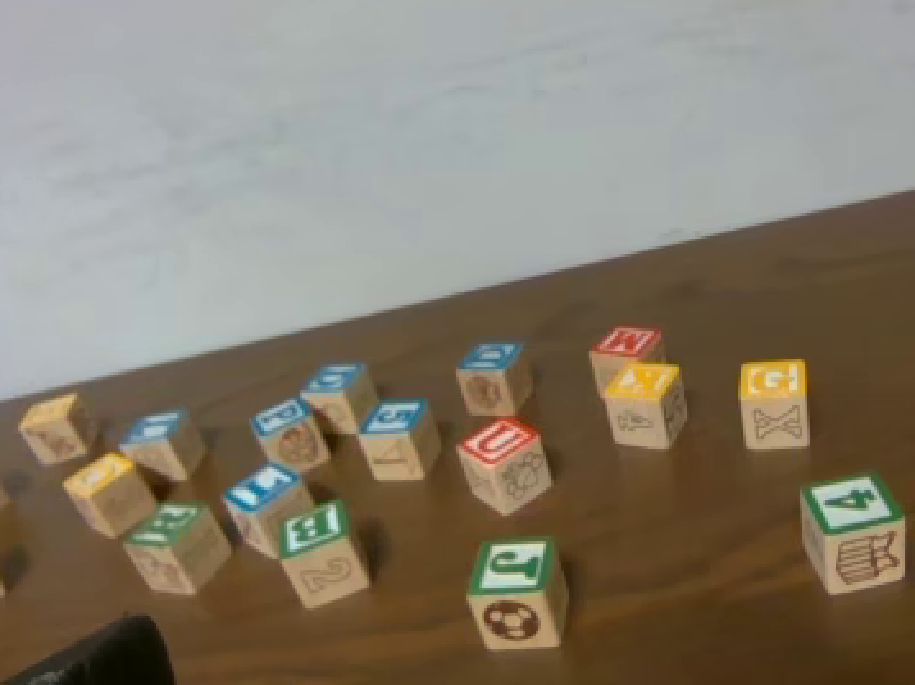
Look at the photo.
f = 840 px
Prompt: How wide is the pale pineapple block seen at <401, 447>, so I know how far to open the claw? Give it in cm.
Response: 4.0

